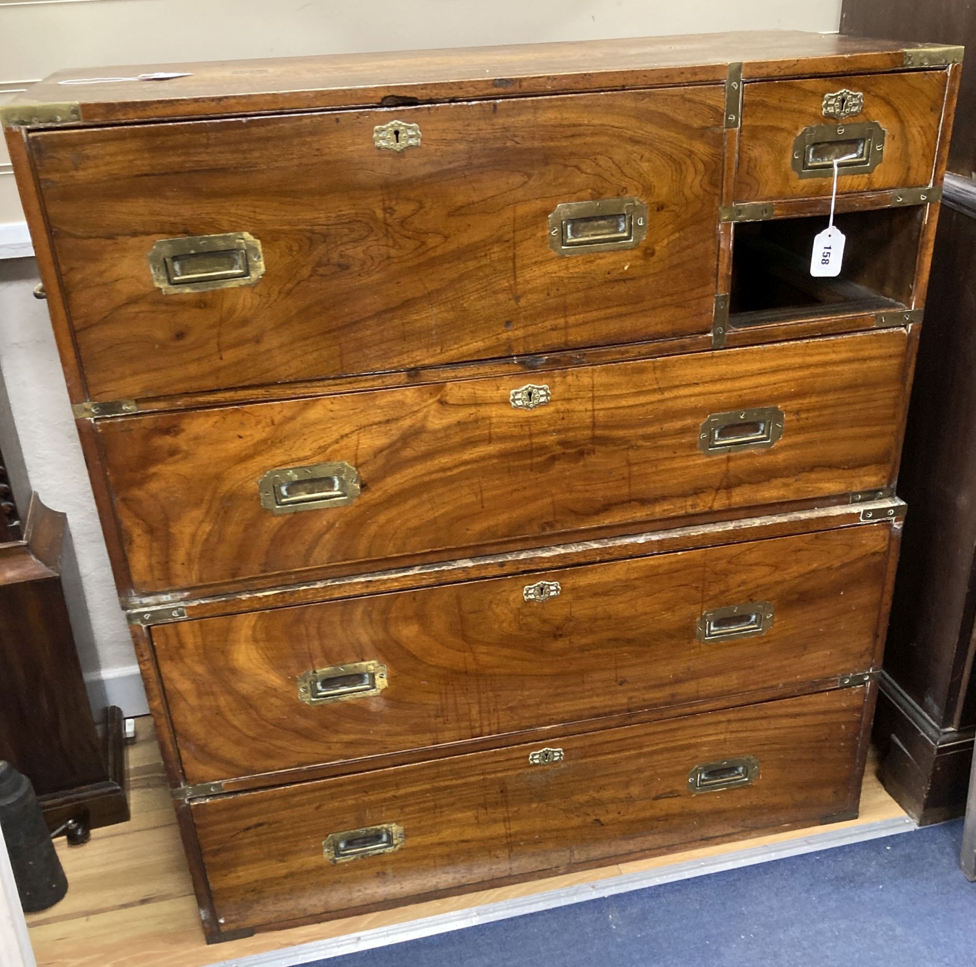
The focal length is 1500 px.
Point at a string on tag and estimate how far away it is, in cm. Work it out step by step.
Pixel: (828, 244)
Edges: (823, 278), (835, 159)
Span in the image = √((835 − 823)² + (278 − 159)²) = 120 px
True span ≈ 13.9 cm
Depth = focal length × true span / span in the image = 1500 × 13.9 / 120 = 173.8 cm
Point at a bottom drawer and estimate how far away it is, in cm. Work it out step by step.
Pixel: (528, 808)
Edges: (206, 872), (855, 750)
Span in the image = √((855 − 206)² + (872 − 750)²) = 660 px
True span ≈ 87.3 cm
Depth = focal length × true span / span in the image = 1500 × 87.3 / 660 = 198.4 cm
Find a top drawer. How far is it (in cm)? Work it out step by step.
Pixel: (380, 236)
Edges: (58, 265), (717, 207)
Span in the image = √((717 − 58)² + (265 − 207)²) = 662 px
True span ≈ 71.5 cm
Depth = focal length × true span / span in the image = 1500 × 71.5 / 662 = 162.0 cm
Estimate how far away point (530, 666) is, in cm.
187.6
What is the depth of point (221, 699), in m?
1.801
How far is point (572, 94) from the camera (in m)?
1.596
